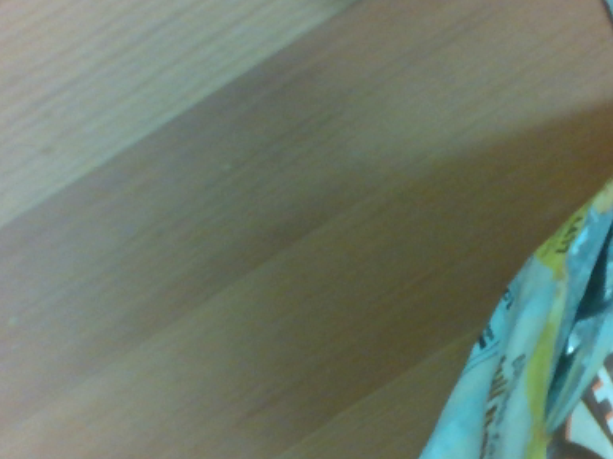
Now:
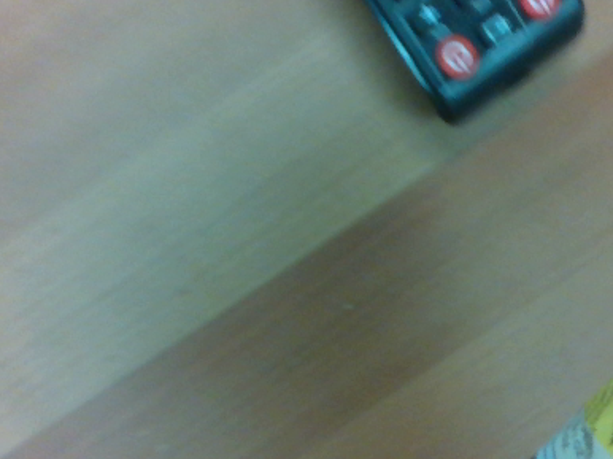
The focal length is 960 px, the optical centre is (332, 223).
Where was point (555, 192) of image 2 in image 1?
[448, 43]
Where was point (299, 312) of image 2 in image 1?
[177, 172]
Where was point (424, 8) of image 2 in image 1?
out of view
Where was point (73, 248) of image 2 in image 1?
out of view
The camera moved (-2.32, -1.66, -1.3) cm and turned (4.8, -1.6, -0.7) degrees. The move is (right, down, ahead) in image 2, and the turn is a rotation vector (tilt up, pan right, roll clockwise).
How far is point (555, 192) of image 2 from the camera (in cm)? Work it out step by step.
Same point in image 1: (448, 43)
Lens distortion: small
Without the rotation = (448, 43) rotated by (-4.8, 1.6, 0.7) degrees = (475, 126)
Disparity in x = 475 - 555 = -80 px
Pixels from centre = 475 - 332 = 143 px
Depth = (focal length × move right - pixels from centre × move ahead) / disparity = (960 × (-2.32) - 143 × (-1.3)) / (-80) = (-2227.2 - (-185.9)) / (-80) = -2041.3 / (-80) = 25.5 cm
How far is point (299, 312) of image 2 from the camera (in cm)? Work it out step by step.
Same point in image 1: (177, 172)
Lens distortion: small
Without the rotation = (177, 172) rotated by (-4.8, 1.6, 0.7) degrees = (205, 251)
Disparity in x = 205 - 299 = -94 px
Pixels from centre = 205 - 332 = -127 px
Depth = (focal length × move right - pixels from centre × move ahead) / disparity = (960 × (-2.32) - (-127) × (-1.3)) / (-94) = (-2227.2 - 165.1) / (-94) = -2392.3 / (-94) = 25.5 cm
